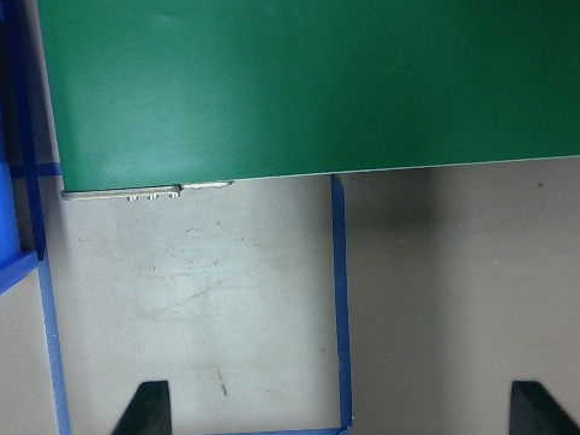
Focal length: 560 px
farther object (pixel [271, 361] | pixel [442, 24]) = pixel [271, 361]
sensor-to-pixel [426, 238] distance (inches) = 17.6
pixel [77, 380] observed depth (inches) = 18.7
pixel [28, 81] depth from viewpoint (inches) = 16.7
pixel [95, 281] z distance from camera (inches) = 18.0
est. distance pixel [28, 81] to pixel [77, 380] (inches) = 9.7
